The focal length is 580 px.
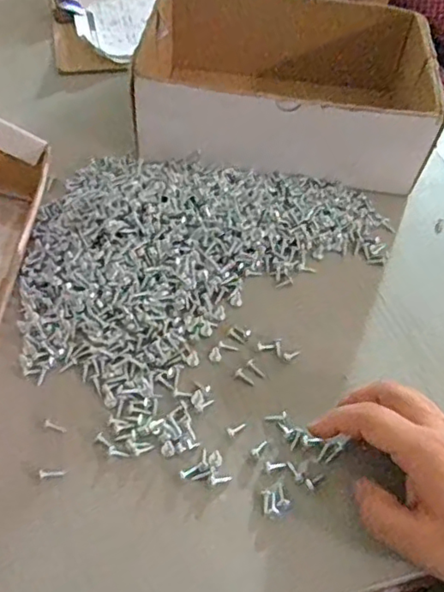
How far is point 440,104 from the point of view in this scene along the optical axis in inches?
17.87

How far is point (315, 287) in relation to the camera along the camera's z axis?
0.45m

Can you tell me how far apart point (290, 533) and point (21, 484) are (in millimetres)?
162

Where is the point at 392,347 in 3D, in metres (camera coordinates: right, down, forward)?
(0.124, 0.038, 0.422)

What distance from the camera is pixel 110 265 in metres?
0.42

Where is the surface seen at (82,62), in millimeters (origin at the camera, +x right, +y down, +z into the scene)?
(-146, -246, 600)

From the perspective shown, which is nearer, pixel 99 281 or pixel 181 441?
pixel 181 441

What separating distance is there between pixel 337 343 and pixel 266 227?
10.7 cm

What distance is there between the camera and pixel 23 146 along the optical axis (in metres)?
0.43

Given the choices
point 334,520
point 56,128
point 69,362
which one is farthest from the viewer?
point 56,128

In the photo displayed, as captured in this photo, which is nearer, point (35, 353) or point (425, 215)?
point (35, 353)

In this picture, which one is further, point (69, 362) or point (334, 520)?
point (69, 362)

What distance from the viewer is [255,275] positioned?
0.45 meters

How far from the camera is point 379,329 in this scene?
0.43 metres

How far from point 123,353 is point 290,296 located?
0.433 ft

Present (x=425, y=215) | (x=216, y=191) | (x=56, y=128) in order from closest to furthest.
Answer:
(x=216, y=191)
(x=425, y=215)
(x=56, y=128)

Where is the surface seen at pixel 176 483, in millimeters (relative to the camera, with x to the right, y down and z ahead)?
(-27, 113, 353)

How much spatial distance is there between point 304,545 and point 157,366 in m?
0.14

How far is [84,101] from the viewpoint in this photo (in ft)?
1.91

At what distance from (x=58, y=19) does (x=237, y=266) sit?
0.41 meters

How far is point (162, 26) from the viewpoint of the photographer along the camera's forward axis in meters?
0.52

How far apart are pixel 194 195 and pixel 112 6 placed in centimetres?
36.8

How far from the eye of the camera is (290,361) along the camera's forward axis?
0.41 m
